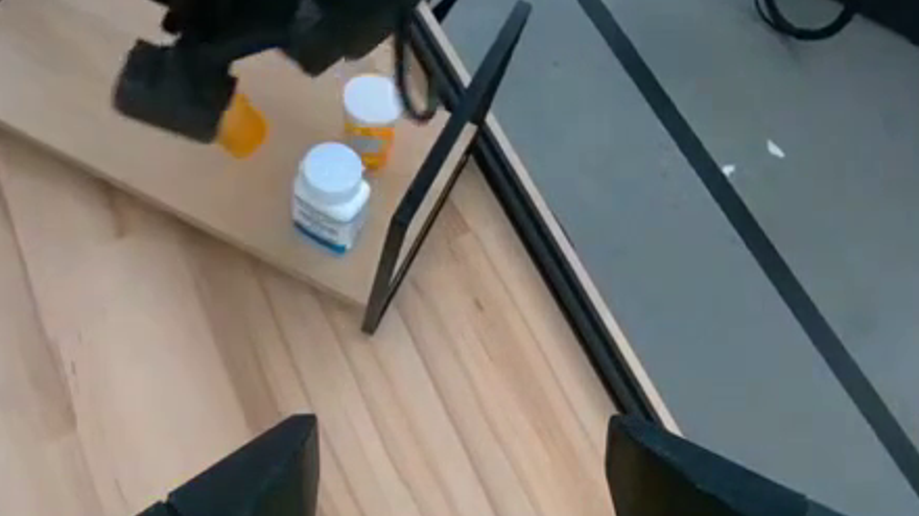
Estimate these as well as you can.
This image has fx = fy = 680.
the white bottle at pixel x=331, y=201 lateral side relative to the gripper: left
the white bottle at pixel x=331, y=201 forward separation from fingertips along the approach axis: 359 mm
